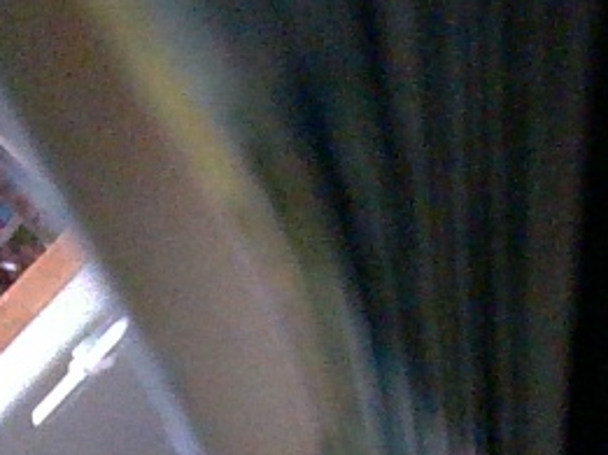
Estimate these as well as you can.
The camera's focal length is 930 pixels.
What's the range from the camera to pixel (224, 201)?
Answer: 0.063 m
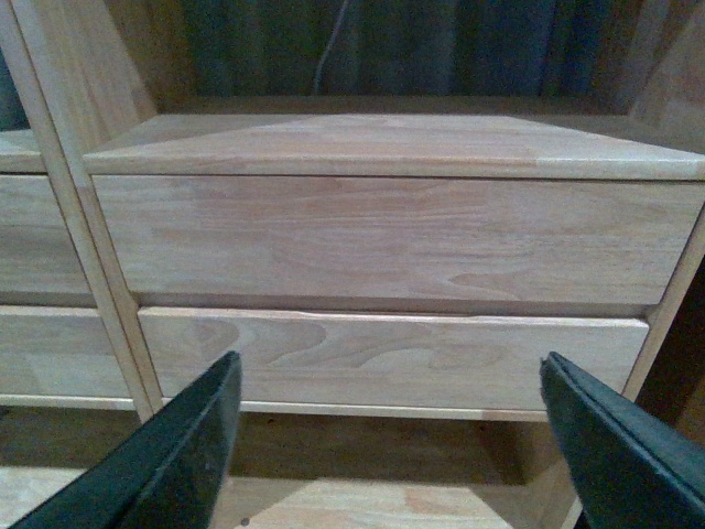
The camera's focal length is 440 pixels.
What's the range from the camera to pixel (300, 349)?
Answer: 0.496 m
